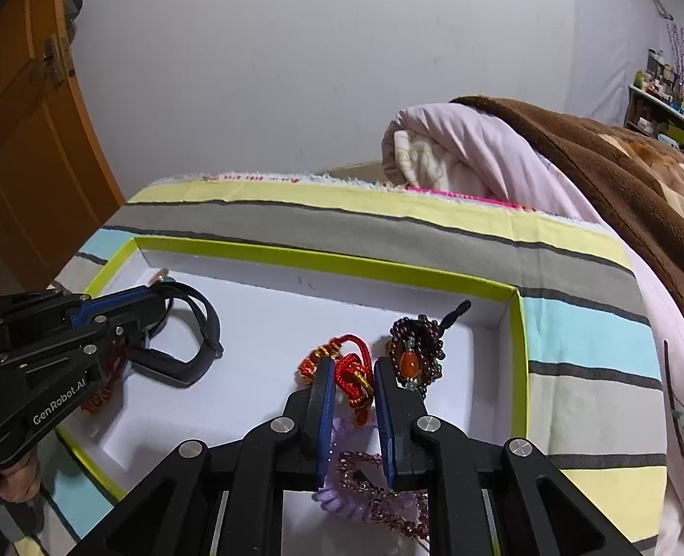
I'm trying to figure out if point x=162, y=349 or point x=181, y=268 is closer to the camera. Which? point x=162, y=349
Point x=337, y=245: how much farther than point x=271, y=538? roughly 0.172 m
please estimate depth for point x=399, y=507 roughly 0.091 m
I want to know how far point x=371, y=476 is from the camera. roughly 0.103 m
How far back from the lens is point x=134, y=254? roughly 0.208 m
